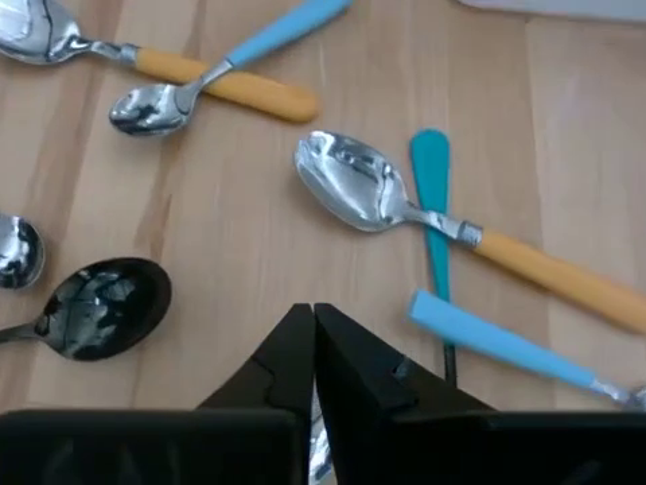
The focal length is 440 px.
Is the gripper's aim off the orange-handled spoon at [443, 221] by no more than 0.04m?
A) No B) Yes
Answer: A)
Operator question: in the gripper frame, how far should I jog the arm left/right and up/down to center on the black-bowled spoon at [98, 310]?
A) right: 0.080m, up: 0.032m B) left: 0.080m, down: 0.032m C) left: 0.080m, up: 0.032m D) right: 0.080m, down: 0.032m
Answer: B)
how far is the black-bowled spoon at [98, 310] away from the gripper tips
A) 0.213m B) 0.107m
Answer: B)
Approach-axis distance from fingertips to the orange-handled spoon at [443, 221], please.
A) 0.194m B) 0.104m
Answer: B)
